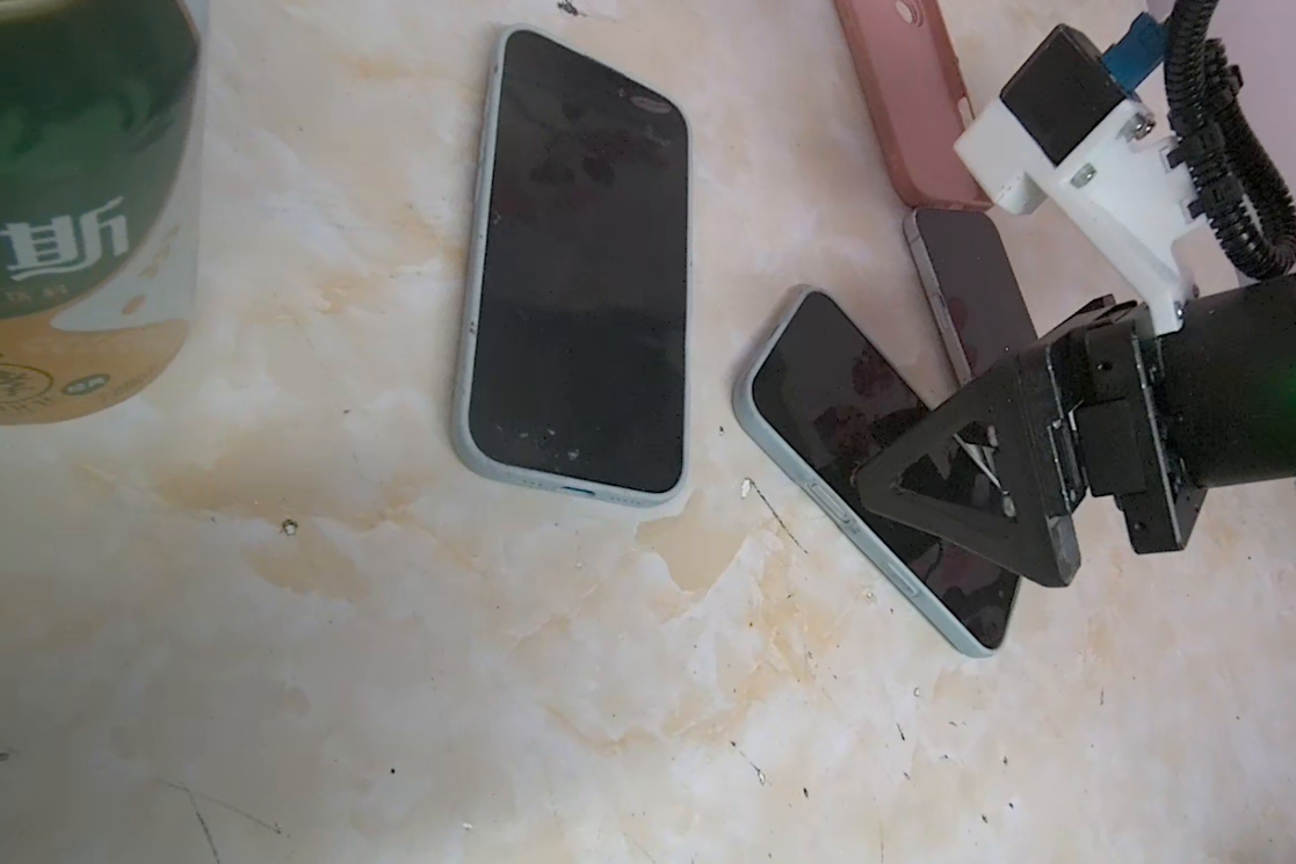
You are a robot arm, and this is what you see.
**Suppose the camera were aimed squarely at the bare dark phone at pixel (957, 245). Which way, left or right, should it pan to center the small phone at pixel (578, 259)?**
left

**Scanning the image column by column from right to left, which do you reach first, the small phone at pixel (578, 259) or the bare dark phone at pixel (957, 245)?**
the bare dark phone

**Pulled directly away from the camera, would the bare dark phone at pixel (957, 245) lead the way ahead of the small phone at pixel (578, 259)?**
yes

